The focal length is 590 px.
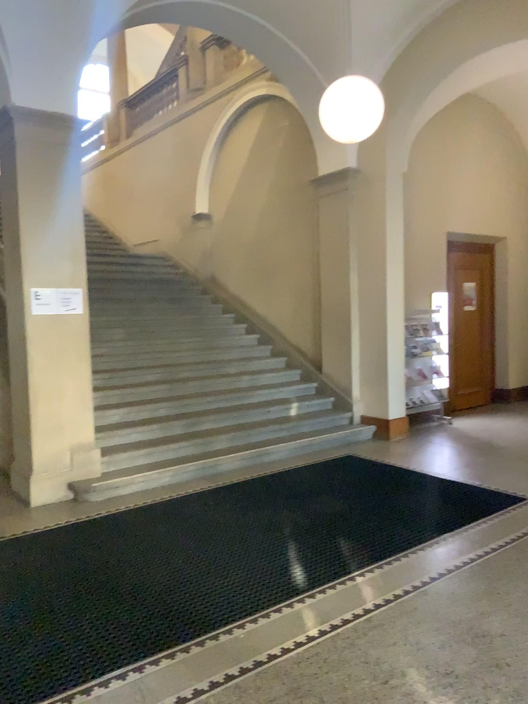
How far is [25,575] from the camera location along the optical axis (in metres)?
3.54

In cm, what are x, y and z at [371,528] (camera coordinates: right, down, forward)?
(77, 130, 414)

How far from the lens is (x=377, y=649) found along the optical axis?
2697 millimetres

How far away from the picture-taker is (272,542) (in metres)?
3.96

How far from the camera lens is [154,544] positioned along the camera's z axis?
396 centimetres

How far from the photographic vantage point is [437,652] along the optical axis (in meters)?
2.66

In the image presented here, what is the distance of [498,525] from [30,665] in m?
3.09

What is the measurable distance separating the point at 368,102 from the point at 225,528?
3.42 meters

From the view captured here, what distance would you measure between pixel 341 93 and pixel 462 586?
11.7ft

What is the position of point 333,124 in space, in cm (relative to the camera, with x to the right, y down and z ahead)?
(55, -174, 461)

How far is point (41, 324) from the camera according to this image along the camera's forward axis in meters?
4.97

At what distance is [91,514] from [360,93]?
3.91 metres

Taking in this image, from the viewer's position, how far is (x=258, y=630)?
2887 millimetres

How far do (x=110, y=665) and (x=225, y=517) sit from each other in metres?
1.92

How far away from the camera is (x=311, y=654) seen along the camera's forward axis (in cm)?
268

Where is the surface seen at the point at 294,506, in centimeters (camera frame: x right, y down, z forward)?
(25, 129, 468)

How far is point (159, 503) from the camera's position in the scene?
16.0 ft
